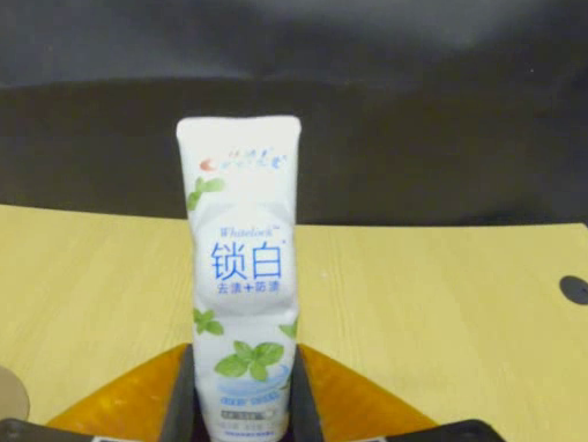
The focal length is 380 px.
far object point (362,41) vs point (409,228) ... point (409,228)
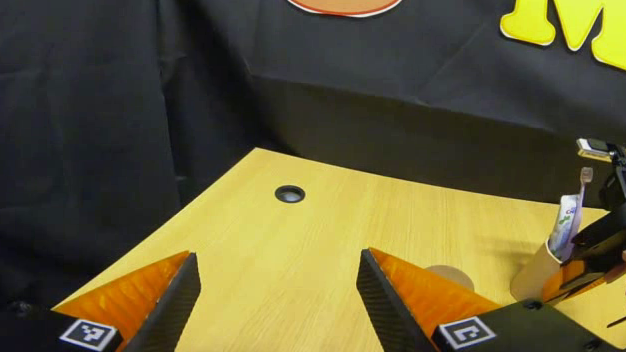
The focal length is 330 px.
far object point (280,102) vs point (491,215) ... point (280,102)
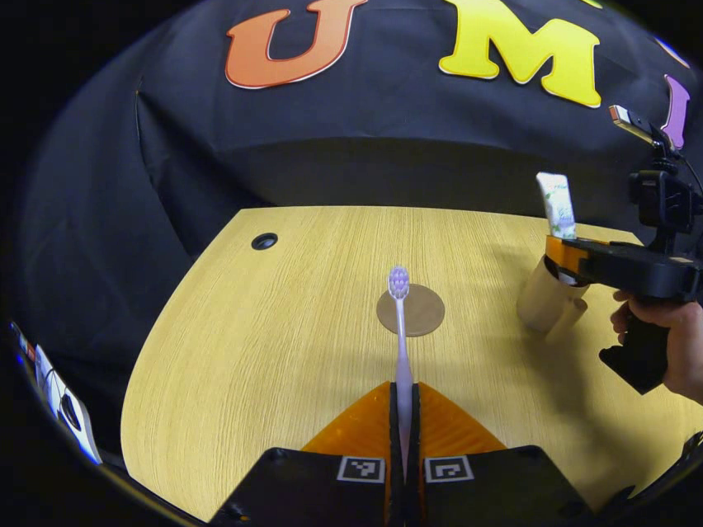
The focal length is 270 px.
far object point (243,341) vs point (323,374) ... point (243,341)
